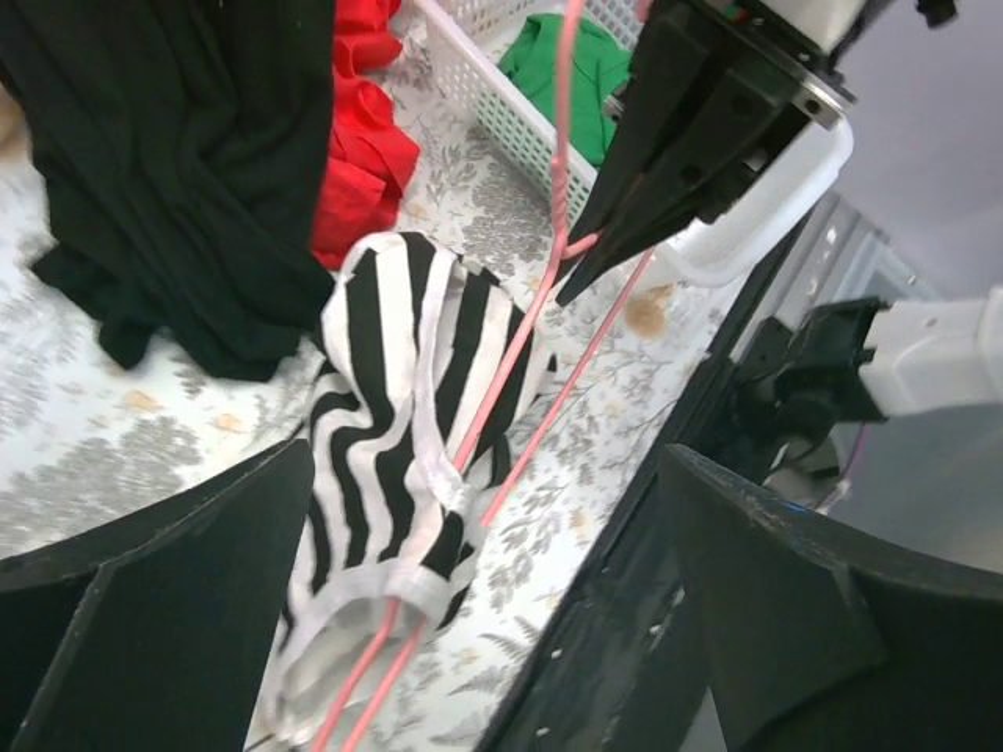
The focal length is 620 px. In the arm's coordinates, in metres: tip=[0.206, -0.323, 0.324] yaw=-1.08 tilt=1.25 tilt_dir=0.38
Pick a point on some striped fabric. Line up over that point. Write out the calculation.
Striped fabric: pixel (419, 321)
Spot straight below the gripper: (363, 539)
Error right in the image ≈ 0.023 m
Error up in the image ≈ 0.130 m
Image right, in the arm's axes = (cos(yaw), sin(yaw)) = (cos(-1.08), sin(-1.08)) = (0.471, -0.882)
Image up, in the arm's axes = (-sin(yaw), cos(yaw)) = (0.882, 0.471)
Move = error right × image right + error up × image up = 0.023 × (0.471, -0.882) + 0.130 × (0.882, 0.471) = (0.125, 0.041) m
Target = tip + move = (0.206, -0.323) + (0.125, 0.041) = (0.331, -0.282) m
Length of the move = √(0.125² + 0.041²) = 0.132 m
Lined up before moving (within 0.02 m)? 0.132 ≥ 0.02, so no
